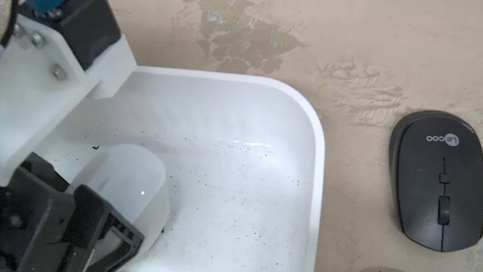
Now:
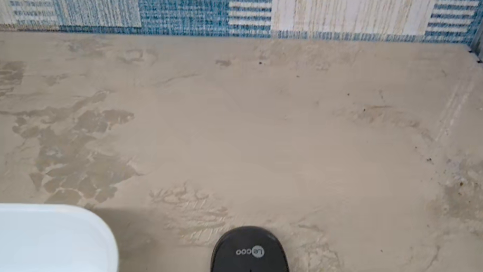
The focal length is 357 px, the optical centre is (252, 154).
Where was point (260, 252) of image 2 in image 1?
[454, 140]
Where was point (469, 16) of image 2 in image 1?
out of view
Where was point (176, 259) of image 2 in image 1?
[350, 136]
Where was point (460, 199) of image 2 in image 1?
out of view
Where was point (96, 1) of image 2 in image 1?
out of view
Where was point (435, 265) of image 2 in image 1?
out of view
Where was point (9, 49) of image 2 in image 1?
out of view
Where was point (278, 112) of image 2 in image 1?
out of view
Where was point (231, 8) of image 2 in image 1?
out of view
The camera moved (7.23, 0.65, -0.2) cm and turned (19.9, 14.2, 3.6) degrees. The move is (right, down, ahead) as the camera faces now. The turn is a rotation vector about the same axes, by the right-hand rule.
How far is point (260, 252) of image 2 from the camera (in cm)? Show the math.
In image 1: (454, 140)
Lens distortion: small, but non-square pixels can throw off triangulation
Depth by eye: about 26.6 cm
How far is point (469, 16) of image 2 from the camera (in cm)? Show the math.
In image 1: out of view, so can't triangulate
Depth by eye: about 57.9 cm
